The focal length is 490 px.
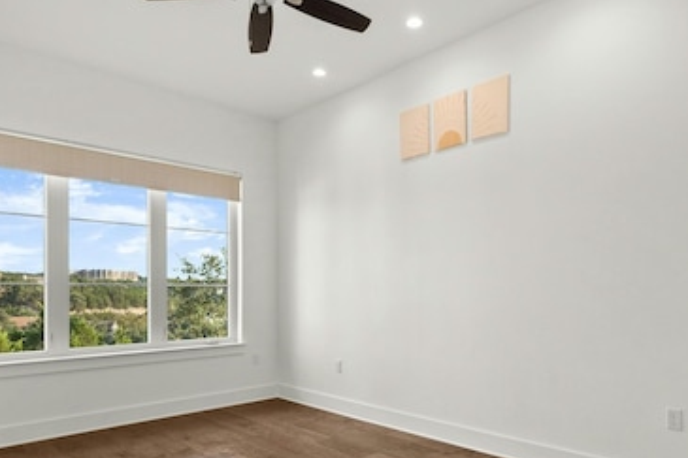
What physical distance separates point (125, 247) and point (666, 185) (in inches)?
169

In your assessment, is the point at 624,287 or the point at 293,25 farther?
the point at 293,25

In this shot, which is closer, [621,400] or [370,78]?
[621,400]

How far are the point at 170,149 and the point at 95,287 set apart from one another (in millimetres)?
1434

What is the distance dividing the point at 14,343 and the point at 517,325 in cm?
389

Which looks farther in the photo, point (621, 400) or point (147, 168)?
point (147, 168)

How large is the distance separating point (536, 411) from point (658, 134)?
1.84 m

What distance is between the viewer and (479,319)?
3.49 meters

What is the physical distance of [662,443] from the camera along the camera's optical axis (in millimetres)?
2483

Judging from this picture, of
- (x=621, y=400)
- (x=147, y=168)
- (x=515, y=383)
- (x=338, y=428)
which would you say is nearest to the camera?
(x=621, y=400)

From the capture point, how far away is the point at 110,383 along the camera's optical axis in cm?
433

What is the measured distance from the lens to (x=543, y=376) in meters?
3.06

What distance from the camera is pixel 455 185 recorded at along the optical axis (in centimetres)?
378

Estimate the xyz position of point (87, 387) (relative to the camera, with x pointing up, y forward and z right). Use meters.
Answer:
(-1.36, 4.21, -2.14)

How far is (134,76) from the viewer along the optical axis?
4.68m

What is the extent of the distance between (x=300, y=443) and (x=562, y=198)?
2.59m

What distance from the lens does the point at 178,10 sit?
361 centimetres

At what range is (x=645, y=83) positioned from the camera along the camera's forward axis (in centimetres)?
282

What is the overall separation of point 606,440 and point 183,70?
4.32 meters

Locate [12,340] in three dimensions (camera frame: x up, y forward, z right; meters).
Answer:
(-0.91, 4.04, -2.60)

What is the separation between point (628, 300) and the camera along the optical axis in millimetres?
2722

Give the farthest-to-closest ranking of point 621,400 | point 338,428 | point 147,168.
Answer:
point 147,168 → point 338,428 → point 621,400

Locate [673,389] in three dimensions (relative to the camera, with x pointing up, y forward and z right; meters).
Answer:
(-0.88, 2.48, 1.82)
